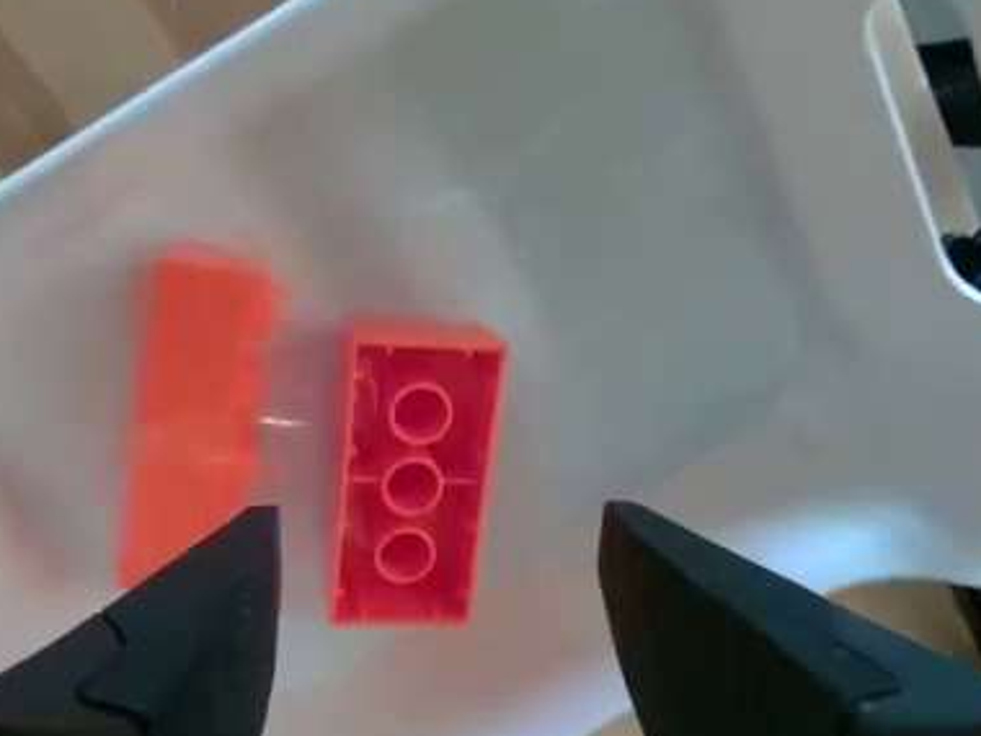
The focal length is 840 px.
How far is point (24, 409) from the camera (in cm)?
18.4
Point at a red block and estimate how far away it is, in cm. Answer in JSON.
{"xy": [419, 473], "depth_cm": 17.8}
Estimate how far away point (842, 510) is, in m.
0.173
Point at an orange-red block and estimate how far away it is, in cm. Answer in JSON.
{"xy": [194, 419], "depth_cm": 16.3}
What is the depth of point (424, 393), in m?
0.172
